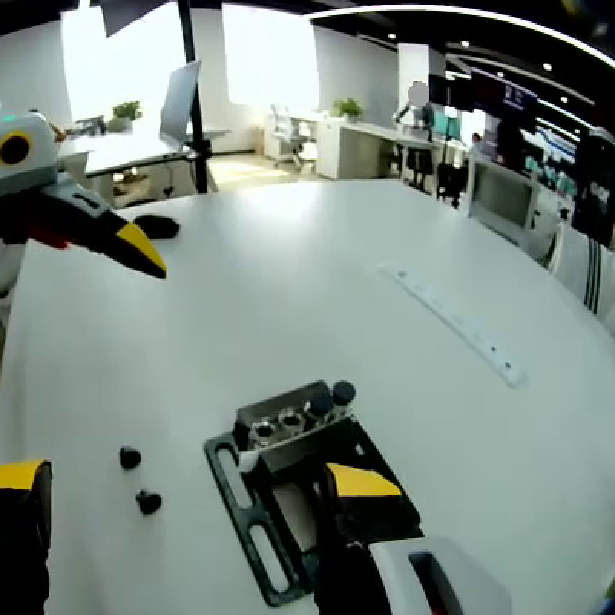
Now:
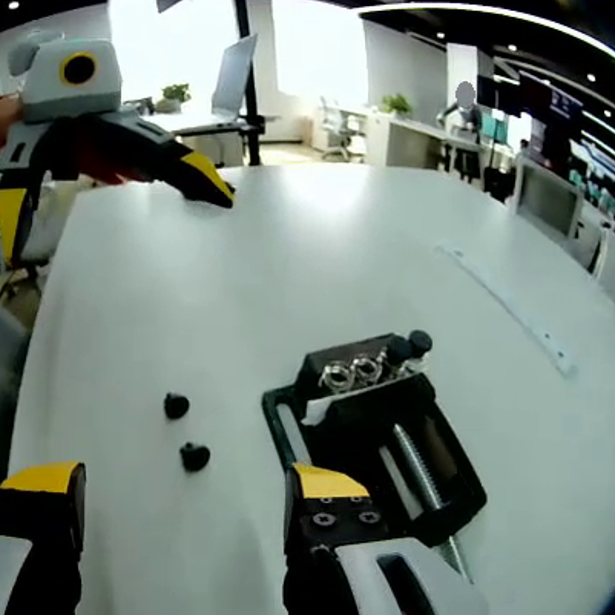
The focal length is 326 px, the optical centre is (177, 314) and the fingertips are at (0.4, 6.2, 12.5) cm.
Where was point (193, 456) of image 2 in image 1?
[147, 502]
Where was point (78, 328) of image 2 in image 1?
[39, 385]
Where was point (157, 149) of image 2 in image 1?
[93, 221]
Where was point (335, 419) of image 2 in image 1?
[263, 467]
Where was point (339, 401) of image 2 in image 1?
[268, 451]
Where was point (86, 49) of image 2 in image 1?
[20, 129]
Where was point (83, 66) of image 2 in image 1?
[18, 146]
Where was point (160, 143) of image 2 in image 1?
[95, 216]
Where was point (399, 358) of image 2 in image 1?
[322, 411]
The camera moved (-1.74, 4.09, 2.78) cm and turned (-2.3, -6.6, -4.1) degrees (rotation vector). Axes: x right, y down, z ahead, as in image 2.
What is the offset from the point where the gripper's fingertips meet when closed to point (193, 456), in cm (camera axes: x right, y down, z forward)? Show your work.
In image 1: (147, 502)
Lens distortion: too large to triangulate
Depth ≈ 19.0 cm
Right of the camera ≈ 1.0 cm
Down from the camera ≈ 8.9 cm
Offset = (right, down, depth) - fingertips = (1.0, 8.9, 19.0) - (0.4, 6.2, 12.5) = (0.6, 2.7, 6.5) cm
Is that point where the fingertips would close? no
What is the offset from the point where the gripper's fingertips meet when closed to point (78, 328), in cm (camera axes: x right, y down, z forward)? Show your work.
In image 1: (39, 385)
Lens distortion: too large to triangulate
Depth ≈ 31.7 cm
Right of the camera ≈ -9.9 cm
Down from the camera ≈ 1.5 cm
Offset = (right, down, depth) - fingertips = (-9.9, 1.5, 31.7) - (0.4, 6.2, 12.5) = (-10.3, -4.7, 19.2) cm
Is that point where the fingertips would close? no
